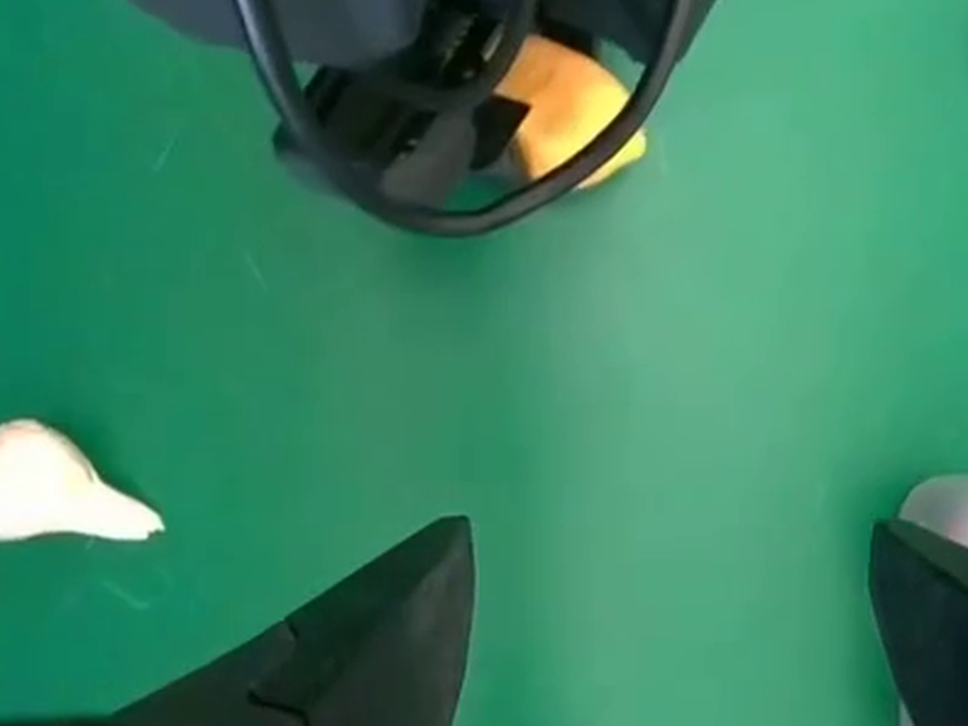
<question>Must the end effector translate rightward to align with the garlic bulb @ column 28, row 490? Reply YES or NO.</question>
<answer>NO.</answer>
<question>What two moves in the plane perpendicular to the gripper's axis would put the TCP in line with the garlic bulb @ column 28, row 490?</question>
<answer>Left by 224 millimetres / down by 72 millimetres.</answer>
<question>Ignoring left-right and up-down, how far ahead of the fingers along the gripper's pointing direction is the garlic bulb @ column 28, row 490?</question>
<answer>Roughly 170 millimetres.</answer>
